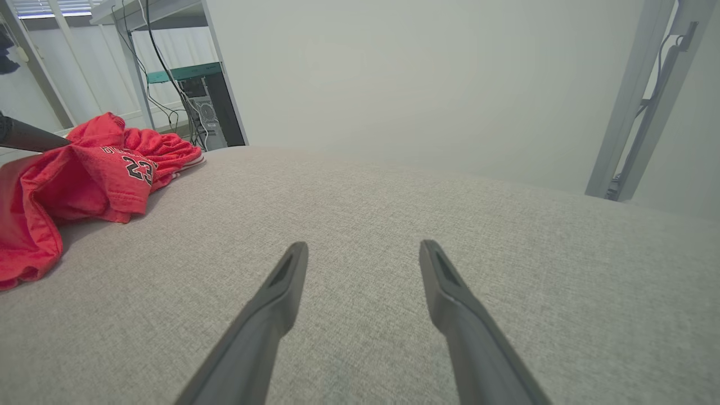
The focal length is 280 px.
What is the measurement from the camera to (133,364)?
0.135m

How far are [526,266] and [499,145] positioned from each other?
0.410m

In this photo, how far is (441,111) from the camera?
1.789 ft

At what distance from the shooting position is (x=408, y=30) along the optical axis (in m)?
0.510

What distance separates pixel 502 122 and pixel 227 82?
0.795 metres

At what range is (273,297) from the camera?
0.076m

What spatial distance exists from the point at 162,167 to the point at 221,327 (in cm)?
29.4

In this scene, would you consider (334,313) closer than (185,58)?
Yes

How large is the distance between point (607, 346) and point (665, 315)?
0.137 ft

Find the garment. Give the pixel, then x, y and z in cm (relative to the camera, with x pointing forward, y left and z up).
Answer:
(84,179), at (25.8, 26.4, 2.2)

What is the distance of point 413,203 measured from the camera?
0.247 metres

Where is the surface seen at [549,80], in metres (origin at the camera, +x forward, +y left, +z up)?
(0.429, -0.299, 0.193)

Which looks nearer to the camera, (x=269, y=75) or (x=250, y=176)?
(x=250, y=176)

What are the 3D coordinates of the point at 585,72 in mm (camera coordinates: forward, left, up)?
(399, -336, 194)

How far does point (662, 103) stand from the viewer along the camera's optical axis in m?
0.370

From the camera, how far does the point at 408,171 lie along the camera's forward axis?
336 mm

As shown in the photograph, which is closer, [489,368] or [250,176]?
[489,368]

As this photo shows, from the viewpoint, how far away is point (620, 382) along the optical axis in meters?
0.103
